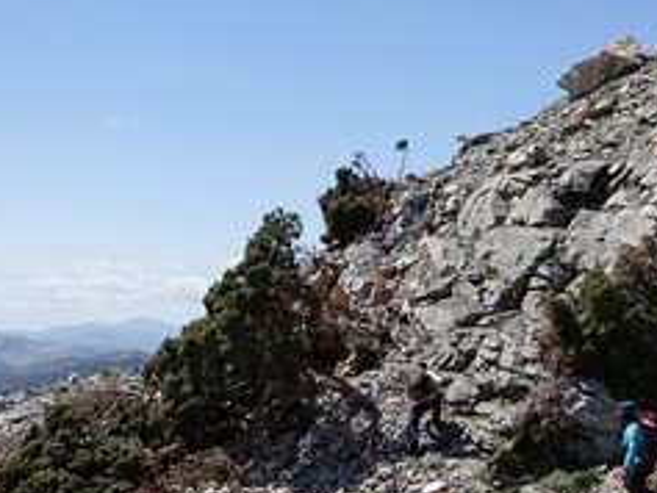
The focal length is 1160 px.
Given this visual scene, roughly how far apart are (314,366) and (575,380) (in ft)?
20.5

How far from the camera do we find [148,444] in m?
25.6

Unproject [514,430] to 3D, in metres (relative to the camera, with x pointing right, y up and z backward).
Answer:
(3.32, -3.26, -20.38)

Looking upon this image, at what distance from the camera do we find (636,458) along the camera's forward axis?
16.9 meters

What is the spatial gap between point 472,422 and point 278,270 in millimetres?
5743

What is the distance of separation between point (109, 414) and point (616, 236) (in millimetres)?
12065

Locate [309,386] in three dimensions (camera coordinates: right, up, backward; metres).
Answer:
(-0.32, -2.85, -23.96)

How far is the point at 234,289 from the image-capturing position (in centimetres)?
2503

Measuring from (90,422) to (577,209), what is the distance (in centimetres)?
1186

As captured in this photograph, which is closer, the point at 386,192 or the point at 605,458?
the point at 605,458

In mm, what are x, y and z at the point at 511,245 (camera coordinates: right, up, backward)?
(4046, 28, -25135)

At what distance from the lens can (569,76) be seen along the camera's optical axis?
32485mm

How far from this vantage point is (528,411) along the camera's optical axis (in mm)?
20175

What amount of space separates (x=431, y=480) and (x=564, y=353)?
130 inches

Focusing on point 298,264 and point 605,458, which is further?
point 298,264

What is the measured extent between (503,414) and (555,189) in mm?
6496

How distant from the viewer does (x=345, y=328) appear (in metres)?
25.4

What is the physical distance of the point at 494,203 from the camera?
2705cm

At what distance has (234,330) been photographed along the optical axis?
964 inches

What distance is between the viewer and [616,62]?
31549 mm
